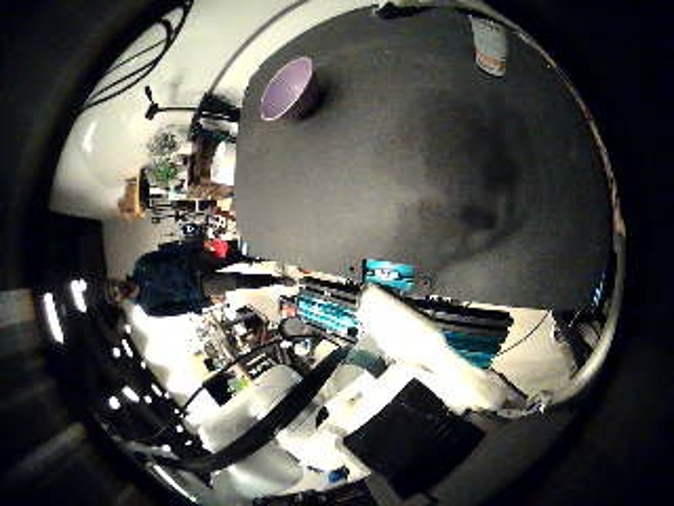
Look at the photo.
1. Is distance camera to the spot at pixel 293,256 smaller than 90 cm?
Yep
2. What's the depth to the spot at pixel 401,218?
24.6 cm
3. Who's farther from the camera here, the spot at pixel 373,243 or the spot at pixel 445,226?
The spot at pixel 373,243
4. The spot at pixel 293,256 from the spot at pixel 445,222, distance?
33.5 cm
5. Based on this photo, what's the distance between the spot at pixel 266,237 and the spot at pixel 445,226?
44.7 cm
